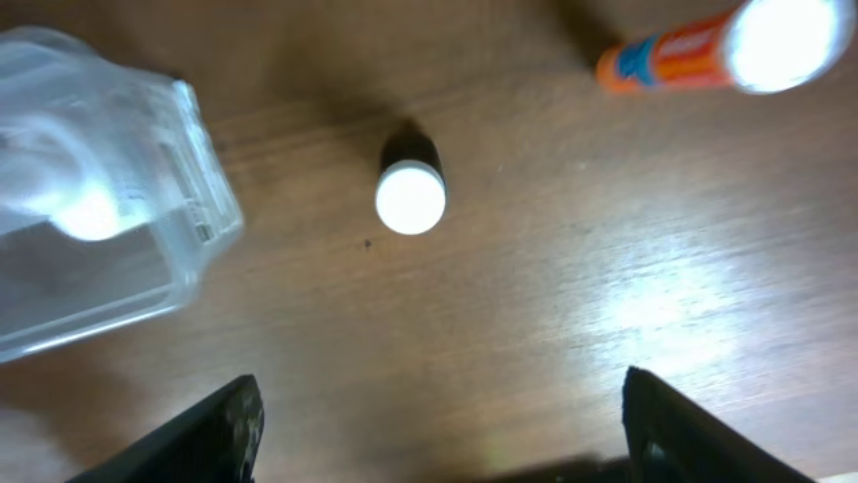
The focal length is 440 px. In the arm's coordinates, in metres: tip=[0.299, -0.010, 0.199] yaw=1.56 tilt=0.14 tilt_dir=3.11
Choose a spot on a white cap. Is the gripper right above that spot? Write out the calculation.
White cap: pixel (412, 192)
Going straight down, the gripper lands at: (425, 202)
Offset right in the picture ≈ -0.006 m
Offset up in the picture ≈ 0.028 m
Picture right, in the arm's axes = (cos(yaw), sin(yaw)) = (cos(1.56), sin(1.56)) = (0.011, 1.000)
Picture up, in the arm's axes = (-sin(yaw), cos(yaw)) = (-1.000, 0.011)
Move = offset right × picture right + offset up × picture up = -0.006 × (0.011, 1.000) + 0.028 × (-1.000, 0.011) = (-0.028, -0.006) m
Goal = tip + move = (0.299, -0.010) + (-0.028, -0.006) = (0.271, -0.016) m
Distance to move = √((-0.028)² + (-0.006)²) = 0.029 m
Lined up (within 0.02 m)? 0.029 ≥ 0.02, so no
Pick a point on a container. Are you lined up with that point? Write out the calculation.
Container: pixel (121, 213)
Going straight down, the gripper lands at: (425, 202)
Offset right in the picture ≈ -0.147 m
Offset up in the picture ≈ 0.012 m (measured in the arm's xy plane; from this camera angle, the point appears below the landing spot)
Picture right, in the arm's axes = (cos(yaw), sin(yaw)) = (cos(1.56), sin(1.56)) = (0.011, 1.000)
Picture up, in the arm's axes = (-sin(yaw), cos(yaw)) = (-1.000, 0.011)
Move = offset right × picture right + offset up × picture up = -0.147 × (0.011, 1.000) + 0.012 × (-1.000, 0.011) = (-0.014, -0.147) m
Goal = tip + move = (0.299, -0.010) + (-0.014, -0.147) = (0.285, -0.157) m
Distance to move = √((-0.014)² + (-0.147)²) = 0.148 m
Lined up (within 0.02 m)? 0.148 ≥ 0.02, so no
